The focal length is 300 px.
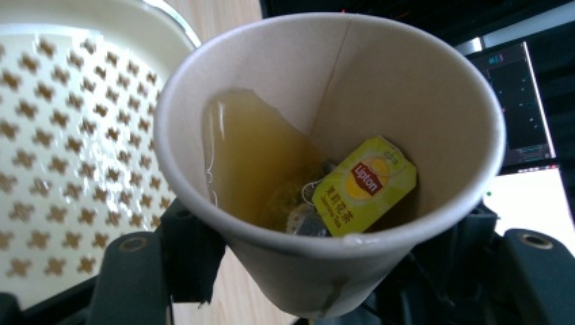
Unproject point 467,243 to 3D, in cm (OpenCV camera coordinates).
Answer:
(4.2, 1.9, 6.9)

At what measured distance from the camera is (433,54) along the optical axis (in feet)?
0.238

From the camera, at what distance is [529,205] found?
157.6 centimetres

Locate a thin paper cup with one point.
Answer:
(326, 148)

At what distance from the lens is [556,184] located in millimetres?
1517

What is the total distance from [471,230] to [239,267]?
12.14 inches

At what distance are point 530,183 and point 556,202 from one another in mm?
140

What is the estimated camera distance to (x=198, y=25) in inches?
14.11

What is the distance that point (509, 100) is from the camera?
1.549m

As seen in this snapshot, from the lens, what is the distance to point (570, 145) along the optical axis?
1.482 m

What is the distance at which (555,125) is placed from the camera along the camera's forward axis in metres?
1.498

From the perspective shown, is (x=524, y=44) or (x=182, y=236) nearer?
(x=182, y=236)

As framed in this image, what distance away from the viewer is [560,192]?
4.955ft

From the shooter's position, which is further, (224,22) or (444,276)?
(224,22)

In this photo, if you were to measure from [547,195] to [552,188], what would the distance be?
42 millimetres

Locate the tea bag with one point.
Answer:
(364, 186)

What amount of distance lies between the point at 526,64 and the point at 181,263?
1.983m

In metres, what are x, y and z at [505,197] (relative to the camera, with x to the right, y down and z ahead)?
(1.216, 0.195, 1.630)
